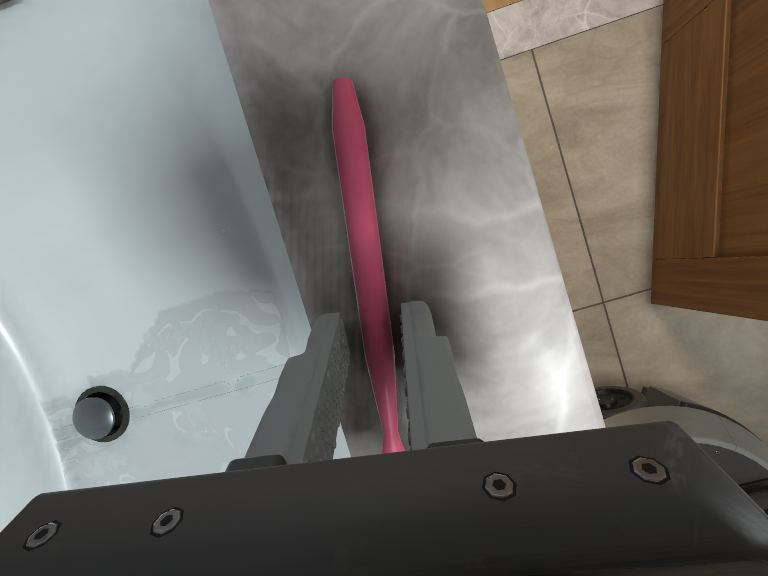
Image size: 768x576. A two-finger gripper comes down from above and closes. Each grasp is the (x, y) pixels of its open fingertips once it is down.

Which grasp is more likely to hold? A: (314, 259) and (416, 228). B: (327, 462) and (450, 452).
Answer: A

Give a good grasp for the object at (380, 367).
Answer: [[326, 278], [412, 266]]

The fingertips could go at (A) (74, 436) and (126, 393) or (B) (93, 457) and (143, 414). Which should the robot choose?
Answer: A

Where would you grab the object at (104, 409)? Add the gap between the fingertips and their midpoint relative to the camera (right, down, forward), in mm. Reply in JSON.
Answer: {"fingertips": [[81, 386], [118, 443]], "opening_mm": 56, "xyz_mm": [-234, 104, 310]}

